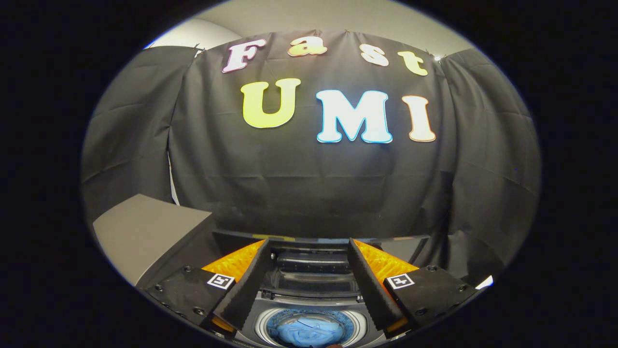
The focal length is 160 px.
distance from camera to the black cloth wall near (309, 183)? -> 76.8 cm
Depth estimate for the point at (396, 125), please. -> 64.4 cm
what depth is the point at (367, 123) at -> 66.2 cm
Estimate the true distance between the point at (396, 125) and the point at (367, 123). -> 14.7 cm
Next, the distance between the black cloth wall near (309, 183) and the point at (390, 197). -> 42.0 cm
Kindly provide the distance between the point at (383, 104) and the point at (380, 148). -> 25.3 cm
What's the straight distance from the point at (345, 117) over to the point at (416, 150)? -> 40.1 cm
